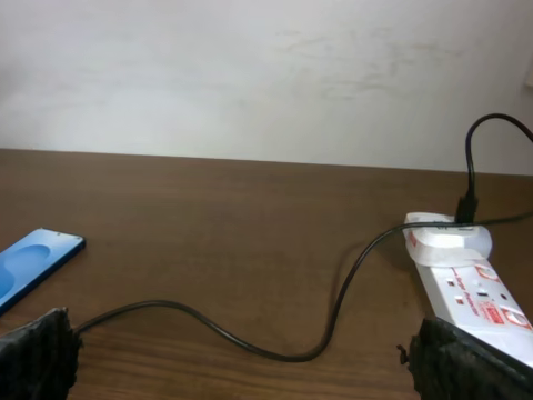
how far do I still have to push forward to be even with the white adapter
=> 16.7 cm
Tell me the sideways offset of the white adapter relative to the end effector.
=> 19.0 cm right
